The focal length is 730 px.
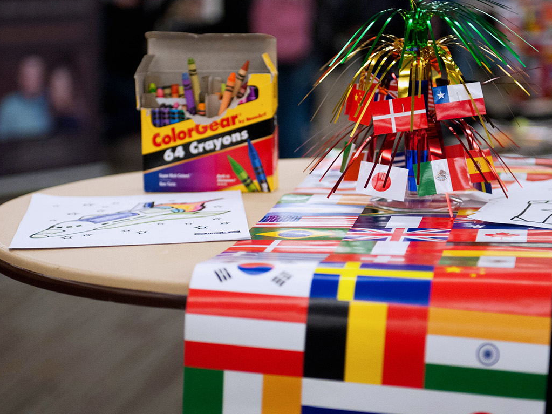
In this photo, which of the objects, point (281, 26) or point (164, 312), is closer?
point (164, 312)

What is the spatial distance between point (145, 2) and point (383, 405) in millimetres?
4072

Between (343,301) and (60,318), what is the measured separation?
1841 mm

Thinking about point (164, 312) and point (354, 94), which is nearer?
point (354, 94)

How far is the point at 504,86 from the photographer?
1.04 m

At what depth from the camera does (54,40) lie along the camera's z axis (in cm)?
369

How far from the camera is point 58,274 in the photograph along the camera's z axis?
76 centimetres

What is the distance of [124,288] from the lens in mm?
730

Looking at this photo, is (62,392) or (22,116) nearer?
(62,392)

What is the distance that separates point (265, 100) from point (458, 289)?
48cm

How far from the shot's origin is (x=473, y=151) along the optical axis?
37.1 inches

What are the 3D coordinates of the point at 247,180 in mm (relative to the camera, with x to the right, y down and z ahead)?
(-41, -39, 1083)

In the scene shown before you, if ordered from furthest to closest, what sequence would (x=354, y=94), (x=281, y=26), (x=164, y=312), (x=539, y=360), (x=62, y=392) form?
1. (x=281, y=26)
2. (x=164, y=312)
3. (x=62, y=392)
4. (x=354, y=94)
5. (x=539, y=360)

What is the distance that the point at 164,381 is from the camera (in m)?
1.94

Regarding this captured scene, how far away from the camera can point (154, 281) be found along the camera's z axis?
2.37ft

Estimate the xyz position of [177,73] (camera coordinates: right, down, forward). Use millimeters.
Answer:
(-141, -191, 1054)

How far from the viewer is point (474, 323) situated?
2.18 ft

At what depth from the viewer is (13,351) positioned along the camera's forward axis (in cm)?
211

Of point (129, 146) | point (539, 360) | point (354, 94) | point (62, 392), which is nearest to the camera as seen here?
point (539, 360)

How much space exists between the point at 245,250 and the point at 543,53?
8.27 ft

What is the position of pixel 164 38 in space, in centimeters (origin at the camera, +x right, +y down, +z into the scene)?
(-16, -25, 107)

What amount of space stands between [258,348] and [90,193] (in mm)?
531

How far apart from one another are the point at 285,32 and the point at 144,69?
96.5 inches
